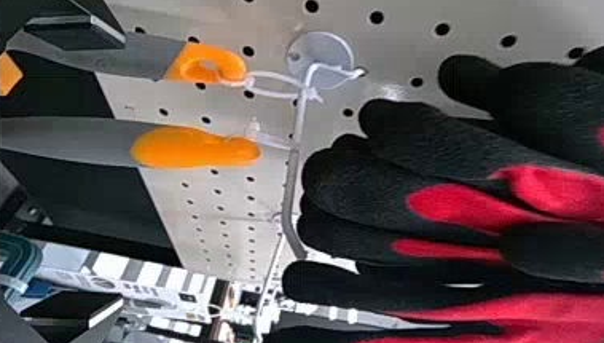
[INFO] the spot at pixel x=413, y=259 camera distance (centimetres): 10.0
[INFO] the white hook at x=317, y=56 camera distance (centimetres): 17.3
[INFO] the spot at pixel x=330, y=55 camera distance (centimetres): 17.1
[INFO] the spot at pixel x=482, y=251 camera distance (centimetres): 10.0
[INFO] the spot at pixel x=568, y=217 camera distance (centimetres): 8.9
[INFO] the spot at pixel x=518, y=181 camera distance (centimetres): 7.2
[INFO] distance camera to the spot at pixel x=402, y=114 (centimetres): 7.1
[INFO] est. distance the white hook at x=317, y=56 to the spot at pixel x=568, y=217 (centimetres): 12.4
